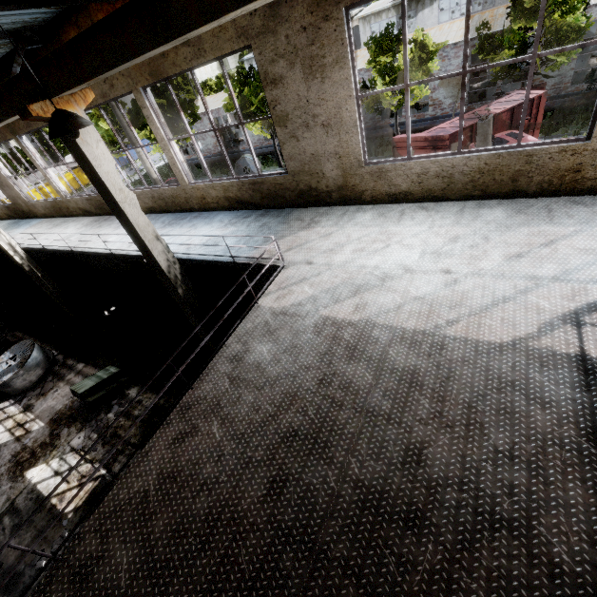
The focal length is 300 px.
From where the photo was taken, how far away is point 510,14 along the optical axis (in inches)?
575

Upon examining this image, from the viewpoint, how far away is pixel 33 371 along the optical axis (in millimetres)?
11984

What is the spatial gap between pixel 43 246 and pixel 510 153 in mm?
15370

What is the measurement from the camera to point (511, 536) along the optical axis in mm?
2410

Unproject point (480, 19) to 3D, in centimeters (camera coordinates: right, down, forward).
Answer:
(1294, -1981, 2172)

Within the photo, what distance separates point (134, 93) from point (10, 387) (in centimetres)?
1169

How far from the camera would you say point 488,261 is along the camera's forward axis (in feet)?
15.7

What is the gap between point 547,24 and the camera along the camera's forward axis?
50.9ft

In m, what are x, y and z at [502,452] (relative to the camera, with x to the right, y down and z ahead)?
(1.91, 1.45, 2.84)

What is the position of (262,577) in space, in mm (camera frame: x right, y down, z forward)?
(-308, 2422, 2629)

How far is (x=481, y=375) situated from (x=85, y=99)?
8.00 m

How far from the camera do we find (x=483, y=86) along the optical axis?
28.5m

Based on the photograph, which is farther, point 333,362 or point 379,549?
point 333,362

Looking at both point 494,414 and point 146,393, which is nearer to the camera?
point 494,414

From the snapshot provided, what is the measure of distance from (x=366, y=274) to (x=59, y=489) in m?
10.2

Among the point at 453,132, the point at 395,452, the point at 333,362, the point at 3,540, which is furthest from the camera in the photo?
the point at 453,132

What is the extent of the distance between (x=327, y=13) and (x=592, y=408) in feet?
22.3

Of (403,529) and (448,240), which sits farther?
(448,240)

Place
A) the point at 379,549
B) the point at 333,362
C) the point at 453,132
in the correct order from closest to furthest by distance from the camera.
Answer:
the point at 379,549, the point at 333,362, the point at 453,132

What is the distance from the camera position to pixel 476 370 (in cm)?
351

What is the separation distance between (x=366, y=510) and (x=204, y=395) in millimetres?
2526

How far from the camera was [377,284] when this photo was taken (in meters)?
5.08

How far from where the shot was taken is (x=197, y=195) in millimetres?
9730
